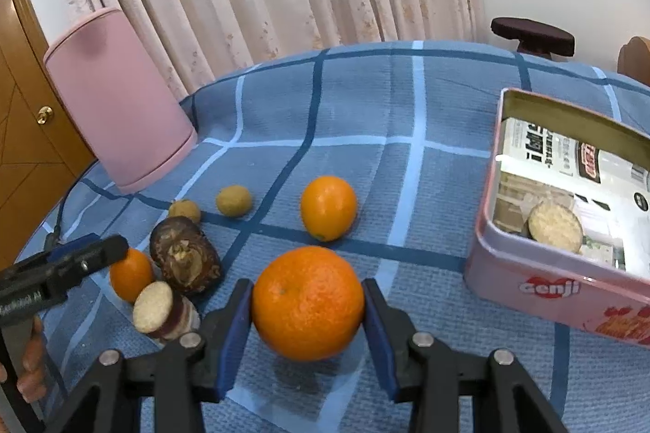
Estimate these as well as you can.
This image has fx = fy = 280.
Does the mandarin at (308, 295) have a width smaller than 0.03 metres? Answer in JSON.
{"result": false}
Taking the mandarin as the fixed target, in which direction, right or left, must the pink kettle travel within the frame? Answer in JSON.
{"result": "right"}
Vertically in the frame, which direction is the pink kettle from the mandarin: down or up? Answer in JSON.
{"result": "up"}
Tell me: is the mandarin closer to or farther from the camera than the pink kettle? Answer in JSON.
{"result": "closer"}
